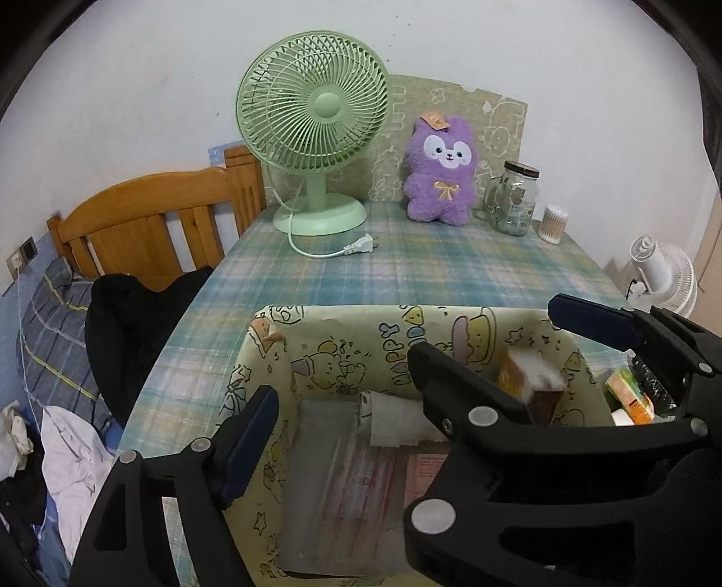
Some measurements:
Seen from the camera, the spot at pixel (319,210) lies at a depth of 463 mm.
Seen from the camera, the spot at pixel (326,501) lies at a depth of 151 mm.
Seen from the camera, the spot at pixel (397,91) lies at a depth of 406 mm.
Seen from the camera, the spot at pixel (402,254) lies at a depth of 396 mm.
